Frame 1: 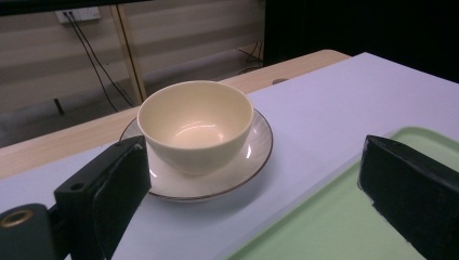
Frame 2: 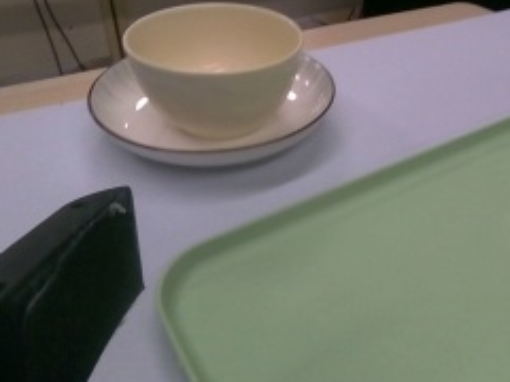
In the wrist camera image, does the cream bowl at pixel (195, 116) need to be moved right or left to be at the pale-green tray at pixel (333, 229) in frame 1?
right
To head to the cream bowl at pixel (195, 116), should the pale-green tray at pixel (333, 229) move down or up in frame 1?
up
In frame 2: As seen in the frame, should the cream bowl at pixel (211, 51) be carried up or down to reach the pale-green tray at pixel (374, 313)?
down
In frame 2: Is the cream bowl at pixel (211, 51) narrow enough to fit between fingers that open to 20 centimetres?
yep
